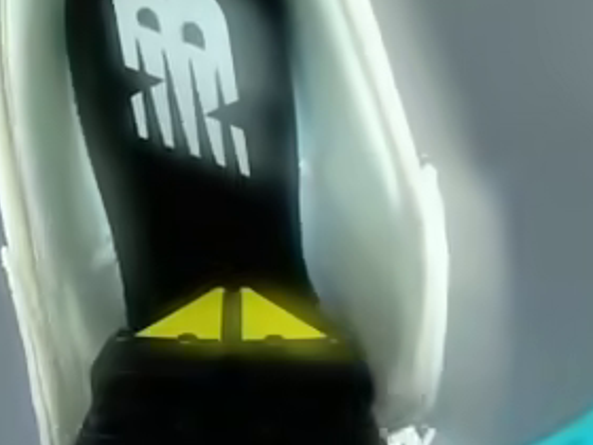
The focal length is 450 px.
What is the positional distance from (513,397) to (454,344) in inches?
3.34

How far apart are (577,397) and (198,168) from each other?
0.33 meters

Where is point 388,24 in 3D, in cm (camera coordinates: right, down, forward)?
(3.6, -7.2, 15.2)

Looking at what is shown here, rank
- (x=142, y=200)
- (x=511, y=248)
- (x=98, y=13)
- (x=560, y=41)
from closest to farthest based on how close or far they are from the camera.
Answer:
(x=98, y=13), (x=142, y=200), (x=560, y=41), (x=511, y=248)

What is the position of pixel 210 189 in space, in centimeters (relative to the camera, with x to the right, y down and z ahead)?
(-2.3, -0.9, 11.8)

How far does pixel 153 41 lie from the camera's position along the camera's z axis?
98 mm

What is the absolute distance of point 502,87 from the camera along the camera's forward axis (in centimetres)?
17.1

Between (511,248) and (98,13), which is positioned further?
(511,248)

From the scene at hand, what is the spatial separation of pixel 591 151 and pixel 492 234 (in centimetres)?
7.4

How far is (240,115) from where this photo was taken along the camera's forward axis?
0.11 meters

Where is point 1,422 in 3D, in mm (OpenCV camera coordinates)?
(-151, 120, 188)

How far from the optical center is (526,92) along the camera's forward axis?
6.86 inches

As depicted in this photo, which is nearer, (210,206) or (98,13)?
(98,13)

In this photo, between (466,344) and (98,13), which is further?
(466,344)

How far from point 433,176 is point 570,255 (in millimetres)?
111

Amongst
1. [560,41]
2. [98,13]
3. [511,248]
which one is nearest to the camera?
[98,13]

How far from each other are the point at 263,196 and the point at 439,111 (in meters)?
0.09

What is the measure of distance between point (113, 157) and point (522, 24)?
0.17m

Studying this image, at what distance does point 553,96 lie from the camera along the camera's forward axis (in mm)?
178

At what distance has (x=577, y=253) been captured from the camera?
0.22 metres

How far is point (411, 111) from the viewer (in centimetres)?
16.6

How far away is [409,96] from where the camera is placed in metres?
0.16

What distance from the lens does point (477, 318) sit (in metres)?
0.21
